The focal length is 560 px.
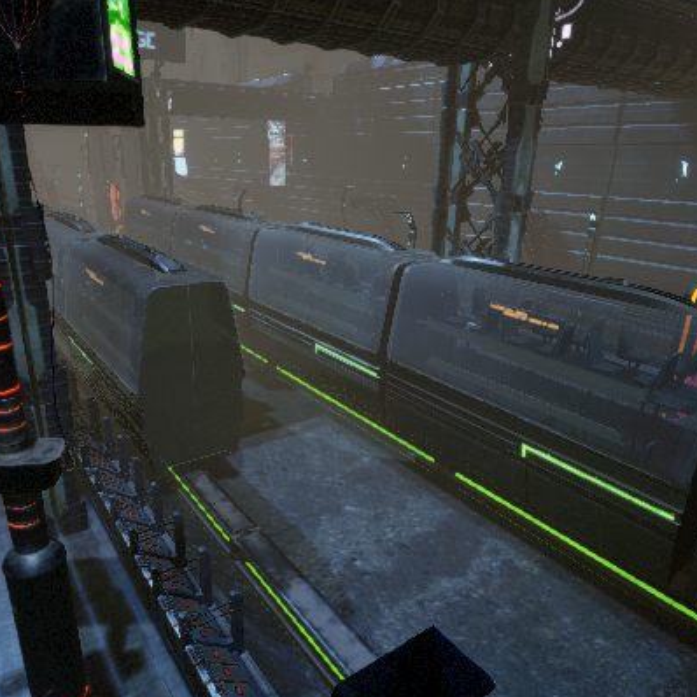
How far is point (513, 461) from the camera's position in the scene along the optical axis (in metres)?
13.2

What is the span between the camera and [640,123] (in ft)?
87.8

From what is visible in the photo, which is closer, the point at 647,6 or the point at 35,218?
the point at 35,218

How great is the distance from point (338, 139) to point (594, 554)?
37.5 meters

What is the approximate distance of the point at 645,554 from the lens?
11.1 m

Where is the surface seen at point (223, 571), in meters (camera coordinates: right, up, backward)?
(-2.76, -4.88, -11.93)

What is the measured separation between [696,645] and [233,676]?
8.93m

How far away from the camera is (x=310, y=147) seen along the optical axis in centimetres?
4707

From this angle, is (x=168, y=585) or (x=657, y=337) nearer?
(x=168, y=585)

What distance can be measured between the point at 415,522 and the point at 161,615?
7144 mm

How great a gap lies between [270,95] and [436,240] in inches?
1138

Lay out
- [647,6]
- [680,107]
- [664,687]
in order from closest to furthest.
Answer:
[664,687], [647,6], [680,107]

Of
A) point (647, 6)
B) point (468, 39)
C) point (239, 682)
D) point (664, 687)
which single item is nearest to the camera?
point (239, 682)

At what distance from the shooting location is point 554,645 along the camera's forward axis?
426 inches

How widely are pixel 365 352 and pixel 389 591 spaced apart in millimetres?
7066

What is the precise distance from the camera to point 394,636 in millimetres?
10774

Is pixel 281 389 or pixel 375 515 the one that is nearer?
pixel 375 515

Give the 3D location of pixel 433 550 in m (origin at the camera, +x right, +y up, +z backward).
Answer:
(1.96, -4.79, -13.24)

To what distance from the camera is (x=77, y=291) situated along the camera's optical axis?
61.7 ft

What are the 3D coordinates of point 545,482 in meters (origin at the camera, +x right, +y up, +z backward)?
(4.29, -2.97, -12.55)

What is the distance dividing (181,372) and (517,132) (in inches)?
454

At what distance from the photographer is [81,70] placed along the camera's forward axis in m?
3.64

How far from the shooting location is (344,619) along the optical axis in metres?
10.2
